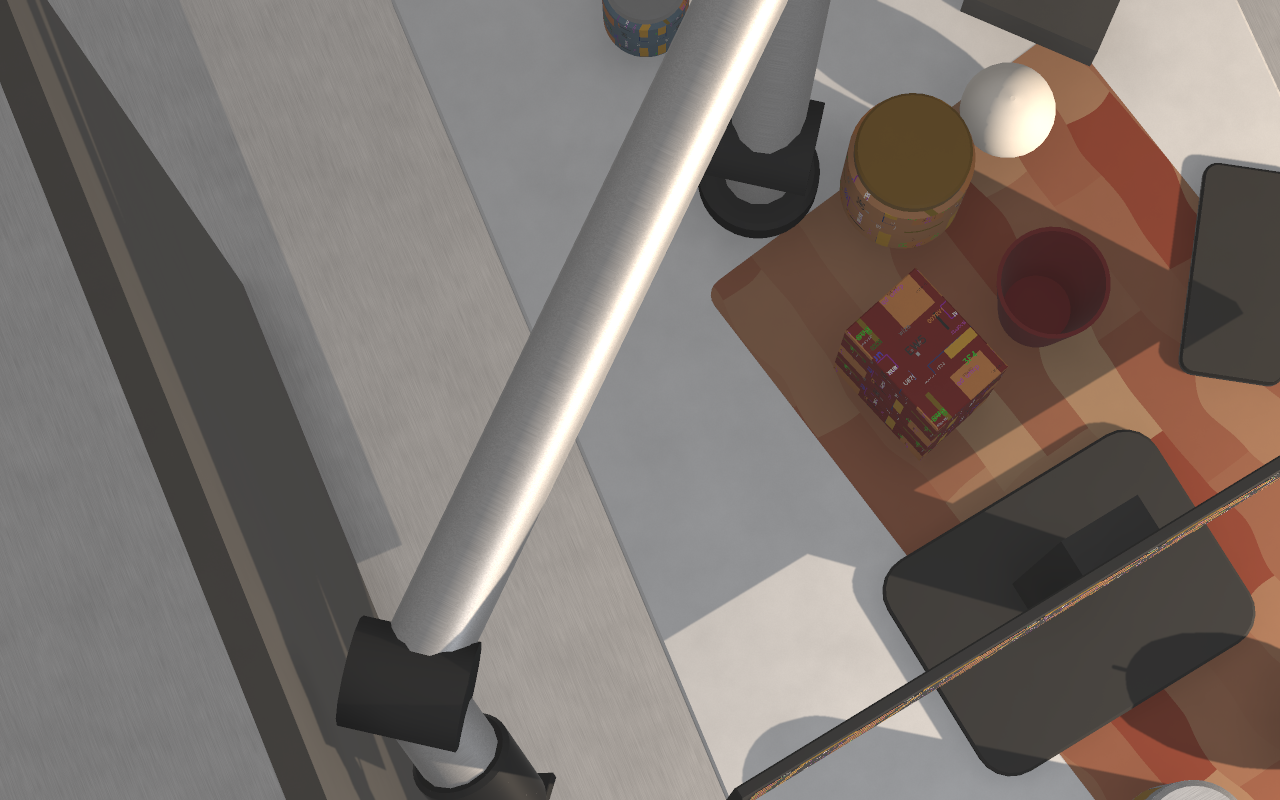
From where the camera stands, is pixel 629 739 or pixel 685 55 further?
pixel 629 739

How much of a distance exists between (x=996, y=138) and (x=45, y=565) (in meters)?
1.132

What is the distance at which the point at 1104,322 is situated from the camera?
7.283 feet

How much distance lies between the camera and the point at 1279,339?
2209mm

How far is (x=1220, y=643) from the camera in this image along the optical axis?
2.175m

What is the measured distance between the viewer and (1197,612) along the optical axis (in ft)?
7.146

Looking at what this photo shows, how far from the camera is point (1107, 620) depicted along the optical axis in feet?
7.144

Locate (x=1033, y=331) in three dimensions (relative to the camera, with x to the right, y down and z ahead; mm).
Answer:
(264, -46, 2116)

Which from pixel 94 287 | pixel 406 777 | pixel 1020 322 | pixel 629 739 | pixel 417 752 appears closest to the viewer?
pixel 94 287

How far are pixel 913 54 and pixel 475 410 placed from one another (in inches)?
31.97

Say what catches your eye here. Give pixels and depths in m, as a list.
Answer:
- monitor (1079, 644): 2.175 m
- ball (1008, 109): 2.176 m

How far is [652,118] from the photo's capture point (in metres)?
1.799

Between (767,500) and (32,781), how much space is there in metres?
0.982

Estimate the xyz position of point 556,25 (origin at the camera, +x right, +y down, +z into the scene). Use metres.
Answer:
(-0.060, -0.268, 2.256)

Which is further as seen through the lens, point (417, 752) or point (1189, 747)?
point (1189, 747)

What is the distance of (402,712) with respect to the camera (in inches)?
70.50

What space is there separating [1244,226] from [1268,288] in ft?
0.154

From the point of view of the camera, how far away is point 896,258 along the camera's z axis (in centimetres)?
222.8
